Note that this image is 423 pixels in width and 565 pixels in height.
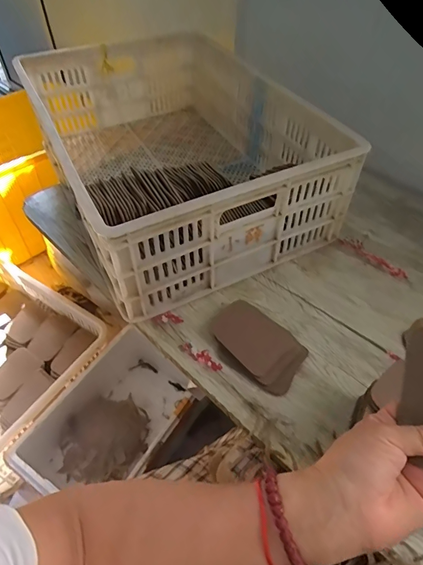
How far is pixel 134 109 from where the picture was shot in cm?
103.5

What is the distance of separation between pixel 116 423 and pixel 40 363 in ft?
0.860

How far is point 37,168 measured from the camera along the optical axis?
1361 millimetres

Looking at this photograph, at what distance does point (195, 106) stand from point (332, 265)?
704 mm

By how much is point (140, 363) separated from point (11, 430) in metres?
0.394

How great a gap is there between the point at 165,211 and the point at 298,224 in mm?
258

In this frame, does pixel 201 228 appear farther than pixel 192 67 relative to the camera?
No

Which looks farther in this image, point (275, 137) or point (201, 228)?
point (275, 137)

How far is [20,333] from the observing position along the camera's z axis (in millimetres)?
1141

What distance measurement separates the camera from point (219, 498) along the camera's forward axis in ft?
0.937

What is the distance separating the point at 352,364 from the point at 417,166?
19.01 inches

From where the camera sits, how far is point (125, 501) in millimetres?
298

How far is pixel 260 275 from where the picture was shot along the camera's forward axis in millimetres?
649

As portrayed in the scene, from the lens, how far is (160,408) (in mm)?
1066

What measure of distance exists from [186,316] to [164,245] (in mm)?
142

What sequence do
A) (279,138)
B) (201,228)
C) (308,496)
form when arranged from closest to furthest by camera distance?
(308,496), (201,228), (279,138)

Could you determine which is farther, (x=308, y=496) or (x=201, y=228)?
(x=201, y=228)

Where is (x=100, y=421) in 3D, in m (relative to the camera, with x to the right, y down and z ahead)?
(-0.284, 0.353, 0.996)

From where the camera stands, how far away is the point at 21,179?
1.365m

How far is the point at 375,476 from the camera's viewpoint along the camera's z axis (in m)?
0.269

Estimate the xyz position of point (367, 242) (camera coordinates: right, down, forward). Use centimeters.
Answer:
(28.9, -7.4, 71.7)

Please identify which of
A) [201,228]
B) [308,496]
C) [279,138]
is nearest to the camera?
[308,496]

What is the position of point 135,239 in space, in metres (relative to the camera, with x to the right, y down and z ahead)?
(-0.092, -0.052, 0.469)
